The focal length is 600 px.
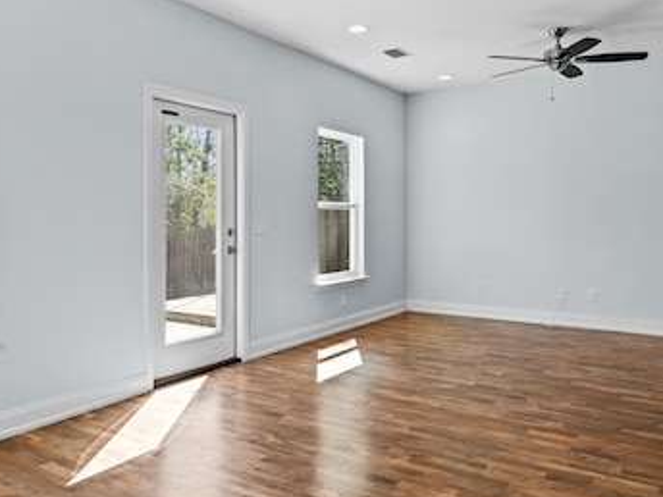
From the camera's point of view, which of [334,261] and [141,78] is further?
[334,261]

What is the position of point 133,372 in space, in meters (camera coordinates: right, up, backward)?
(-1.35, -0.85, -4.02)

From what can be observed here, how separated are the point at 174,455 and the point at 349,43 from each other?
396cm

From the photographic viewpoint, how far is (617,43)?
5.56 m

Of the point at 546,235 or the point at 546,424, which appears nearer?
the point at 546,424

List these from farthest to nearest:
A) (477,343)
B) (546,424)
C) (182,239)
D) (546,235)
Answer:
(546,235) → (477,343) → (182,239) → (546,424)

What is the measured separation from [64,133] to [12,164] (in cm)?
38

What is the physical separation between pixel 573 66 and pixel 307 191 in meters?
2.60

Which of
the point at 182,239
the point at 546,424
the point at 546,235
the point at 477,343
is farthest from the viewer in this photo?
the point at 546,235

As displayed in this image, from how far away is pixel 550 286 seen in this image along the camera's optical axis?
689cm

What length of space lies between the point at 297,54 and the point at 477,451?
13.1 ft

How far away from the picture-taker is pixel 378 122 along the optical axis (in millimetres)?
7149

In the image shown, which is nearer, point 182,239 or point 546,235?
point 182,239

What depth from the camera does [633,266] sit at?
642cm

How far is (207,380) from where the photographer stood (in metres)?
4.43

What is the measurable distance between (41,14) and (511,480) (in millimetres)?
3554

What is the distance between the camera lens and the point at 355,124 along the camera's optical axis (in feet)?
21.9

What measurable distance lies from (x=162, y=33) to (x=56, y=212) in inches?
61.2

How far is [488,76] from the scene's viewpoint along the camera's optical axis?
6.79 m

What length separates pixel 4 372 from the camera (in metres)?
3.23

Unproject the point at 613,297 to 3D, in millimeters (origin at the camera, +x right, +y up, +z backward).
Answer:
(3026, -529, -6534)

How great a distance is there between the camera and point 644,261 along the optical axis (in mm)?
6362

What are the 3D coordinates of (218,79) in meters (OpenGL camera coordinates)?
(-0.90, 1.34, -4.70)
